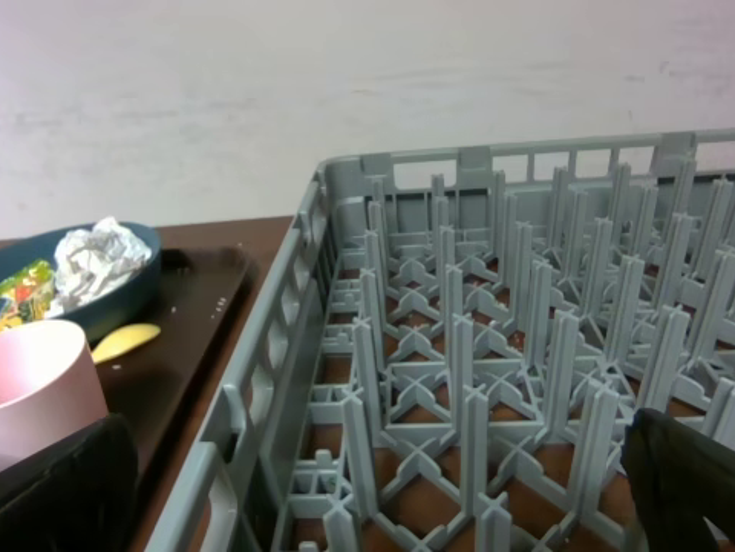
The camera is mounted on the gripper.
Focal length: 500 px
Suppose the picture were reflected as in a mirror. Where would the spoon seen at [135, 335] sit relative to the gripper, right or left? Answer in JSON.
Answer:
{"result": "right"}
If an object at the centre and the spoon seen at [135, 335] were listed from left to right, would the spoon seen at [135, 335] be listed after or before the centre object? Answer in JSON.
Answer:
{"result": "before"}
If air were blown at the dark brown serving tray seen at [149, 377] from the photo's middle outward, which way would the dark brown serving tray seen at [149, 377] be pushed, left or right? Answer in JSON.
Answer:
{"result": "left"}
